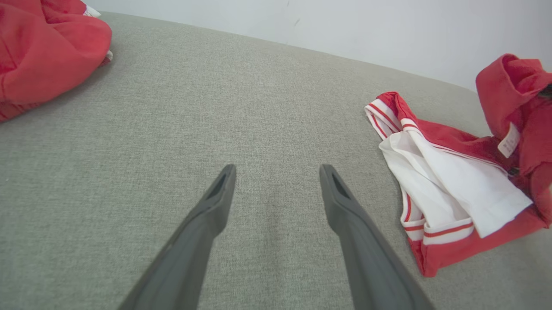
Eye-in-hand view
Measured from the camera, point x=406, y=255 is 16.4 centimeters away.
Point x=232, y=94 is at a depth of 22.4 centimeters.
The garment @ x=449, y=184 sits 18.5 centimeters from the camera.
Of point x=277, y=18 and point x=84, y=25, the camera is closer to point x=84, y=25.
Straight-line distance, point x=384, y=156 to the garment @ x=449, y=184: 6.0 centimeters.
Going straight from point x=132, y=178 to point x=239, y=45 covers 25.1 centimeters.
